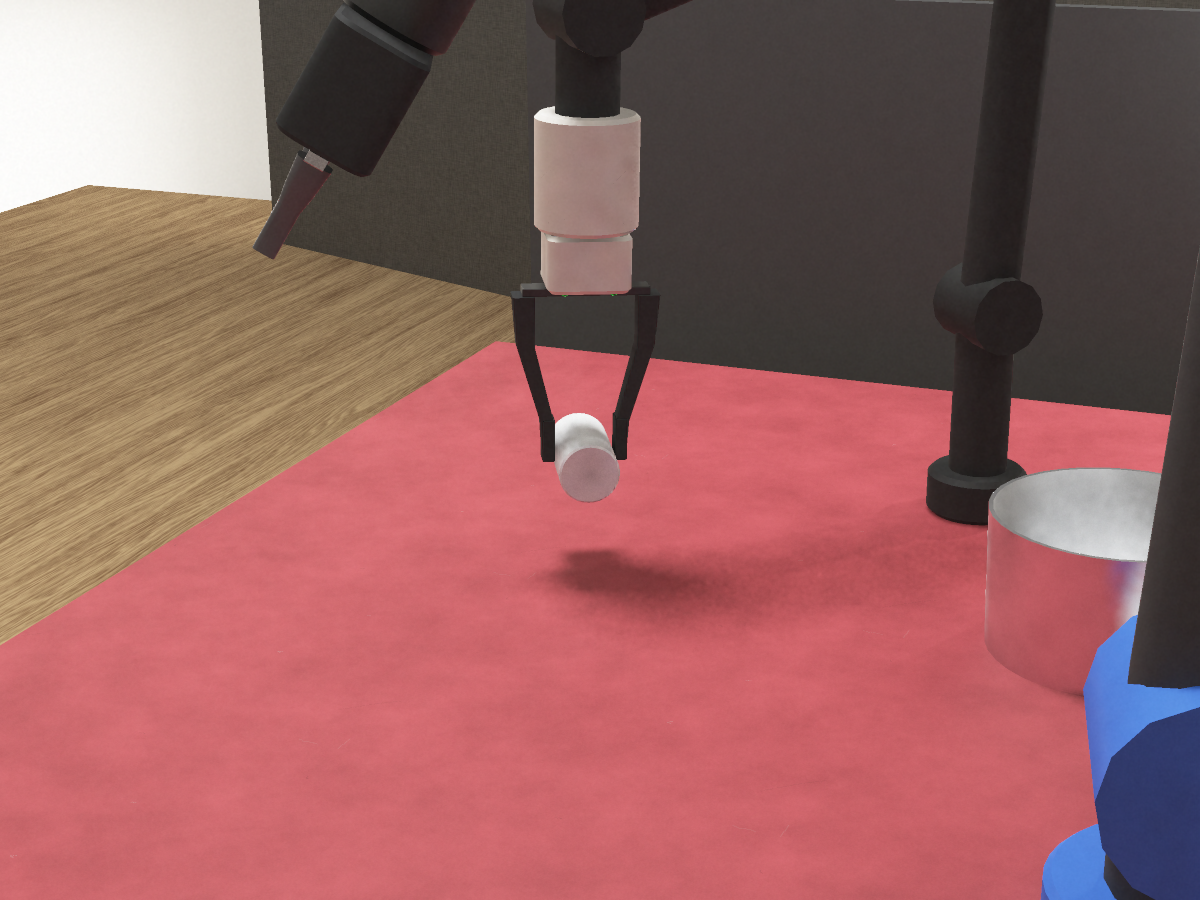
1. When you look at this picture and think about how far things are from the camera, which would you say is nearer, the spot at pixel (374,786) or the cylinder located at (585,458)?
spot at pixel (374,786)
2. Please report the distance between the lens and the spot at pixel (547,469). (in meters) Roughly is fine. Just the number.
1.6
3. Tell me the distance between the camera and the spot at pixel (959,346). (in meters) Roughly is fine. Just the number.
1.5
